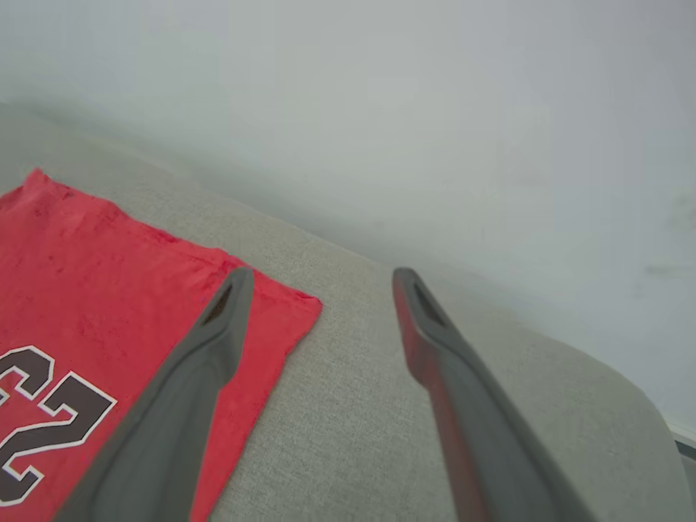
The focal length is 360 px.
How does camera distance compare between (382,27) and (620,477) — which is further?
(382,27)

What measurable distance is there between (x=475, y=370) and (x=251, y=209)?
364 millimetres

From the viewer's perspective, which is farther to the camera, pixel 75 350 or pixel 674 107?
pixel 674 107

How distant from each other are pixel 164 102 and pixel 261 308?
1.369 ft

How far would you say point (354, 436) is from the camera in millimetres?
265

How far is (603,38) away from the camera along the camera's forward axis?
12.88 inches

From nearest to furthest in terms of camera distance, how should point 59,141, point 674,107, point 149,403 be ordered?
point 149,403, point 674,107, point 59,141

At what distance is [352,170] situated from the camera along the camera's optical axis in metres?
0.507

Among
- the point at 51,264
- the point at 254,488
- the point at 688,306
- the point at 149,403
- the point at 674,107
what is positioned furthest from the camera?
the point at 688,306

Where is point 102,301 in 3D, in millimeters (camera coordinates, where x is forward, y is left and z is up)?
(276, 204, -34)

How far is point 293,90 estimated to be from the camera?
45.1 cm

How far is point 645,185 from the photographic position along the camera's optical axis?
402mm

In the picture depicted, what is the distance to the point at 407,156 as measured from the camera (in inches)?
18.43

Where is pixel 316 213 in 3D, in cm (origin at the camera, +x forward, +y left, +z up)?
(58.7, 5.4, 8.0)

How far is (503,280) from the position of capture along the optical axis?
0.561 meters

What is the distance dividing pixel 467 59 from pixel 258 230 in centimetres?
28.3

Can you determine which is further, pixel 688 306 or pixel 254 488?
pixel 688 306

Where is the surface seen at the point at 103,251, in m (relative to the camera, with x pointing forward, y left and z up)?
(0.306, 0.225, 0.008)

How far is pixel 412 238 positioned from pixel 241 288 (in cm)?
48.4

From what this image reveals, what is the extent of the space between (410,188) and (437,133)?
0.283 feet

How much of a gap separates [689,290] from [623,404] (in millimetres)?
224

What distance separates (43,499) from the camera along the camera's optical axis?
0.192 metres

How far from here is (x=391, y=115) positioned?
0.437 metres
